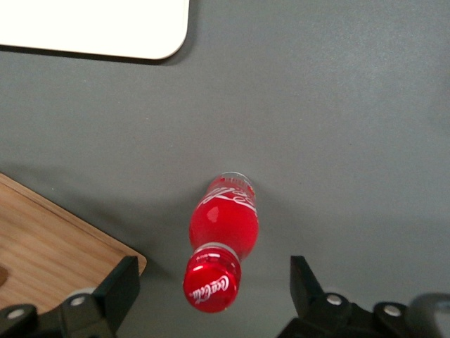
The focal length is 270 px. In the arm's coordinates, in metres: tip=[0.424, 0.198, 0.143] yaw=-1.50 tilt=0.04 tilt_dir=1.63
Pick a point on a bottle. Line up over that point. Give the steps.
Bottle: pixel (223, 221)
Where the gripper would land: (211, 262)
Gap right in the picture ≈ 0.006 m
Gap up in the picture ≈ 0.015 m
Picture right, in the arm's axes = (cos(yaw), sin(yaw)) = (cos(-1.50), sin(-1.50)) = (0.071, -0.997)
Picture up, in the arm's axes = (-sin(yaw), cos(yaw)) = (0.997, 0.071)
Move = gap right * picture right + gap up * picture up = 0.006 * (0.071, -0.997) + 0.015 * (0.997, 0.071) = (0.015, -0.005) m
Target = tip + move = (0.424, 0.198) + (0.015, -0.005) = (0.439, 0.193) m
Length of the move = sqrt(0.015^2 + (-0.005)^2) = 0.016 m
Lined up to begin with (within 0.02 m)? 0.016 < 0.02, so yes
